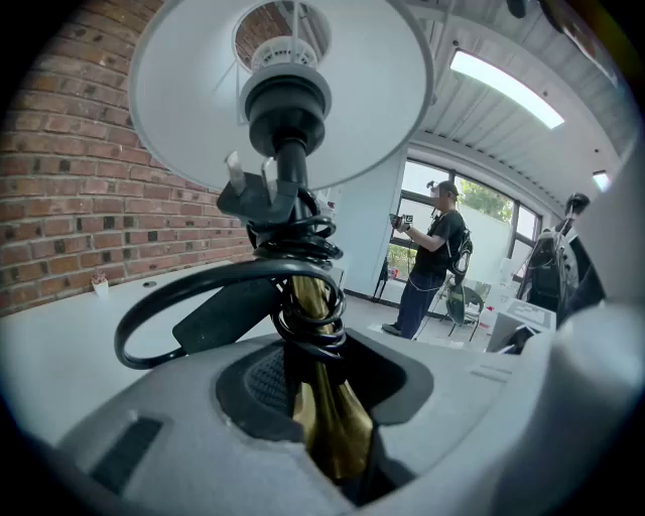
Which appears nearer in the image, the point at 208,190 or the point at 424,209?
the point at 208,190

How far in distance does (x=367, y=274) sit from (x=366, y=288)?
250 mm

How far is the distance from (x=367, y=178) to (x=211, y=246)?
2.347m

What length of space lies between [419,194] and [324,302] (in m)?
2.912

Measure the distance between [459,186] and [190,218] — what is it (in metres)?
3.470

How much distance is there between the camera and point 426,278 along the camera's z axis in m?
1.100

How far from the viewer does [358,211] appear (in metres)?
2.369

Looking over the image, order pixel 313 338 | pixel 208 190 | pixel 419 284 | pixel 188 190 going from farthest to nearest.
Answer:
pixel 419 284
pixel 208 190
pixel 188 190
pixel 313 338

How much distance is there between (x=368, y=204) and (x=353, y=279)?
4.179 feet

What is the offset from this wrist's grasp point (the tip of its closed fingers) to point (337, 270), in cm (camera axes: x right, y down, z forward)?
(9.8, 6.1, 111.1)

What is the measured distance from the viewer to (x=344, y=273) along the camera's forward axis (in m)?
1.240

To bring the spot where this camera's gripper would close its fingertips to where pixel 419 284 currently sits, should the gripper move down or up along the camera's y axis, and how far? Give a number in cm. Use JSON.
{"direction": "down", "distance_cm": 18.1}

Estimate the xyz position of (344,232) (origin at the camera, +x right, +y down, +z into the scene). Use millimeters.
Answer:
(331, -398, 2467)

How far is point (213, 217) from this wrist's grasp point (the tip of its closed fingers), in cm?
87.4

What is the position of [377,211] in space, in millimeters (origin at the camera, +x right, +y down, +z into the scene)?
(852, -725, 2302)

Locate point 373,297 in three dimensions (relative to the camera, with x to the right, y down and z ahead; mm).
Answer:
(848, 711, 2499)

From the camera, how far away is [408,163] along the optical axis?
7.202 feet

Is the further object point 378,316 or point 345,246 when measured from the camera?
point 345,246

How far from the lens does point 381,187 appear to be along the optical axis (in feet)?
7.313

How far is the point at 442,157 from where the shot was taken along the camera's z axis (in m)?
1.775

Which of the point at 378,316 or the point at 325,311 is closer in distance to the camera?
the point at 325,311

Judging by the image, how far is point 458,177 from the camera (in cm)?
198.1

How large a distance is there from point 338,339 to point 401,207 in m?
2.761

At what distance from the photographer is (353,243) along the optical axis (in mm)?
2459

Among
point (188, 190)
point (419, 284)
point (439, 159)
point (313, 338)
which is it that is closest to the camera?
point (313, 338)

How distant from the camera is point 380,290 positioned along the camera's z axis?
2467 mm

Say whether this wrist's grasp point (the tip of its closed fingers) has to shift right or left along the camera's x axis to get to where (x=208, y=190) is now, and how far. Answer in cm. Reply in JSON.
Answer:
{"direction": "left", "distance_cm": 58.1}
